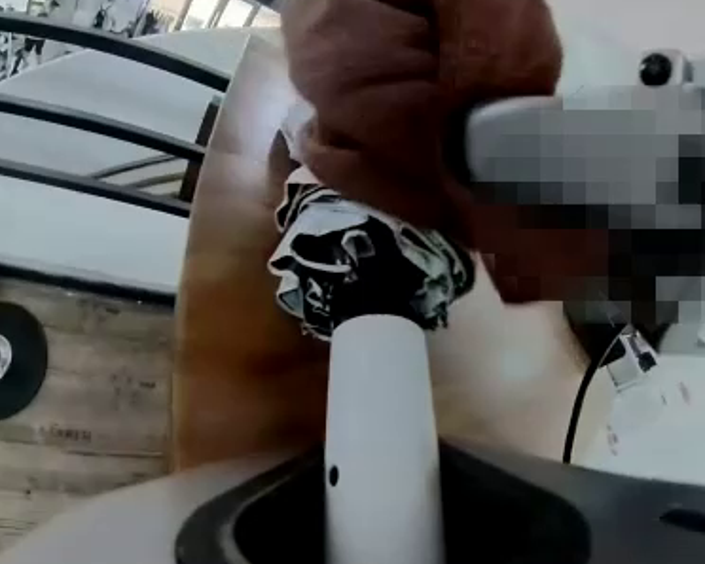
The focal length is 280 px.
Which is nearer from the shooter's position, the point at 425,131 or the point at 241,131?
the point at 425,131

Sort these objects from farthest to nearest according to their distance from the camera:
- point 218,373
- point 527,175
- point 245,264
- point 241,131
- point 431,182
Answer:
point 241,131 > point 245,264 > point 218,373 > point 431,182 > point 527,175

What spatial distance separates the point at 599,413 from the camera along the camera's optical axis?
378 mm

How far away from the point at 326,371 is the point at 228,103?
0.705ft

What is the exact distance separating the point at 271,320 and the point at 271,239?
1.89 inches

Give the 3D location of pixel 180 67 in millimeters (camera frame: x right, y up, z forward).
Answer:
(-317, 391, 418)

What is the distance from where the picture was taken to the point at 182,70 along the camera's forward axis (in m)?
0.425

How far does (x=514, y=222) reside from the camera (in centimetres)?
6.4

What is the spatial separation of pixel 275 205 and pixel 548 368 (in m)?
0.364

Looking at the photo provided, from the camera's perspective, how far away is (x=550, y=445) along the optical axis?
0.213 meters

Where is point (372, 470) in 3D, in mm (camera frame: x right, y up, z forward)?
(5, -55, 74)

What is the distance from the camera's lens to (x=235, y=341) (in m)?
0.109

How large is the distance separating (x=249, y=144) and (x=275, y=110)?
77mm

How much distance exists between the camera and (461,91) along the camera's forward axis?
57mm

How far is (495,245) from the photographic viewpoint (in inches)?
2.80

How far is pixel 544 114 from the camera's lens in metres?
0.049

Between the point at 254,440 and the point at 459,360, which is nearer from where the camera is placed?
the point at 254,440
